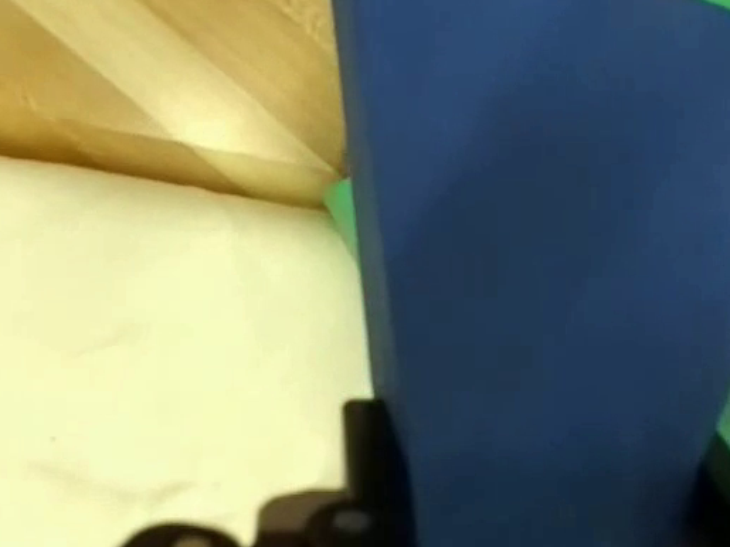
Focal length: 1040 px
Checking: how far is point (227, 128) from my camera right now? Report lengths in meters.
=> 0.317
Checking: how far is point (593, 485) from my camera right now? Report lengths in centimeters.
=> 14.5
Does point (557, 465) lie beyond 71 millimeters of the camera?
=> Yes
